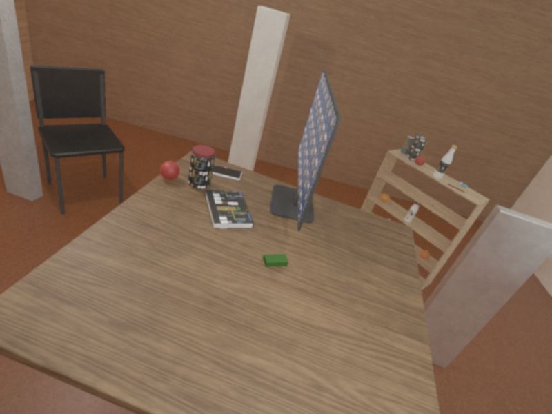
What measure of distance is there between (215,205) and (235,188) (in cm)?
18.4

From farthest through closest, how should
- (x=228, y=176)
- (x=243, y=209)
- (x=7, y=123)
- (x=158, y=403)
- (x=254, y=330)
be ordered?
1. (x=7, y=123)
2. (x=228, y=176)
3. (x=243, y=209)
4. (x=254, y=330)
5. (x=158, y=403)

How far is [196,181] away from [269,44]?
1680 mm

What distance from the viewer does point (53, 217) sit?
2.273 meters

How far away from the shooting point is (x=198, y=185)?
1261mm

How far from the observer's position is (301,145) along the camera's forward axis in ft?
4.834

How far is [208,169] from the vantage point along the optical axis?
1.237 metres

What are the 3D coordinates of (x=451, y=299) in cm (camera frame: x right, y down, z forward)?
(92.2, 48.4, 179.6)

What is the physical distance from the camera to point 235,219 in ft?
3.754

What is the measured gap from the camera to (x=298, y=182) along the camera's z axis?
4.222ft

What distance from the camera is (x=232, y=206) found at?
1.202 meters

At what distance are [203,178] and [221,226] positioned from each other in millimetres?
228

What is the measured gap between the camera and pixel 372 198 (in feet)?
8.954

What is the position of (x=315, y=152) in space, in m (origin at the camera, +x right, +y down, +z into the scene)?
(0.123, -0.171, 1.064)

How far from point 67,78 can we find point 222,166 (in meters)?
1.511

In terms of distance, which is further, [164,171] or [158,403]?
[164,171]

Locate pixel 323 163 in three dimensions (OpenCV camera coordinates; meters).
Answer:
(0.128, -0.117, 0.927)

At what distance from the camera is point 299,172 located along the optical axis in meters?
1.337

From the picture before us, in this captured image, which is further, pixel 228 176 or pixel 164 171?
pixel 228 176

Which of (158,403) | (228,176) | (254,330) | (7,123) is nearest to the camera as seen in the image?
(158,403)

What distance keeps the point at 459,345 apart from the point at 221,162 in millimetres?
1663

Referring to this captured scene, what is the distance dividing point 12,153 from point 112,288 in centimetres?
191.6
